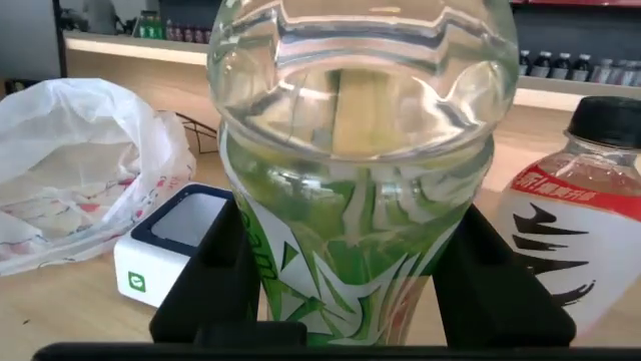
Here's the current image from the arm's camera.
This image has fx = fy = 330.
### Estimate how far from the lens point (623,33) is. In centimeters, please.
129.7 cm.

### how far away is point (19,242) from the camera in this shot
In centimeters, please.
That's 35.7 cm.

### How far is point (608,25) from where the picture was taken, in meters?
Around 1.305 m.

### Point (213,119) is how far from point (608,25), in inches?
roughly 63.0 in

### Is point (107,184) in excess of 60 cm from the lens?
No

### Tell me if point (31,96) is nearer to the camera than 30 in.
Yes

